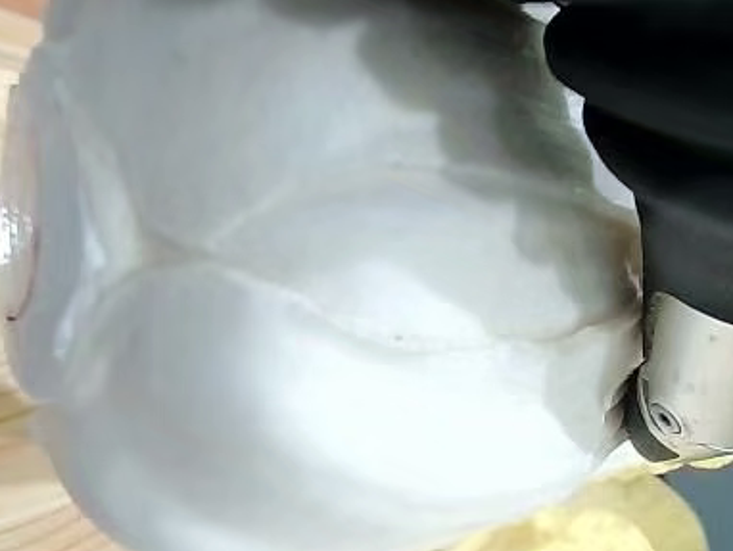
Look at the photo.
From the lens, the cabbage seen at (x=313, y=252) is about 0.071 meters away.
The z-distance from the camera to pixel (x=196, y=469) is 0.074 meters.
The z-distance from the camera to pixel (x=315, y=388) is 0.072 meters.
